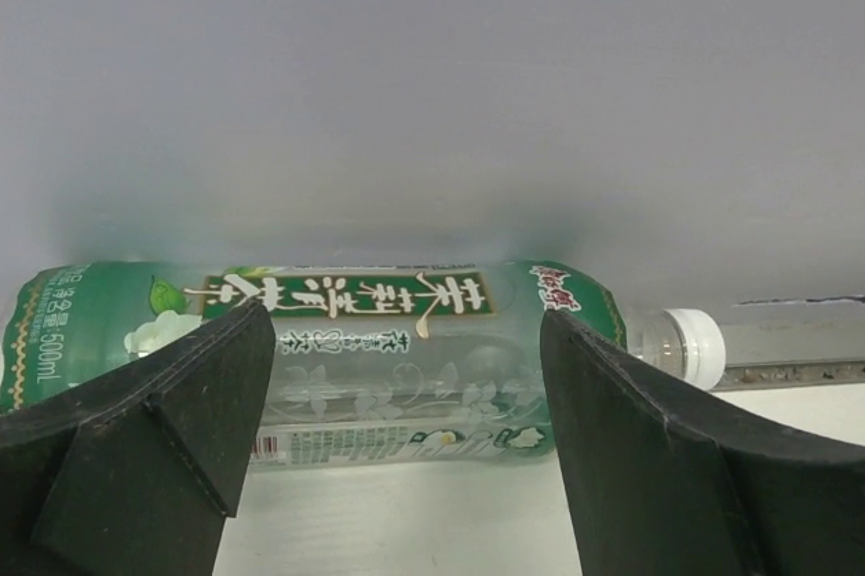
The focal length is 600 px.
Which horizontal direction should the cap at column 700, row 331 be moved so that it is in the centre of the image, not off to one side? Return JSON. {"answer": "left"}
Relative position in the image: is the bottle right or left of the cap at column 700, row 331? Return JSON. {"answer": "left"}
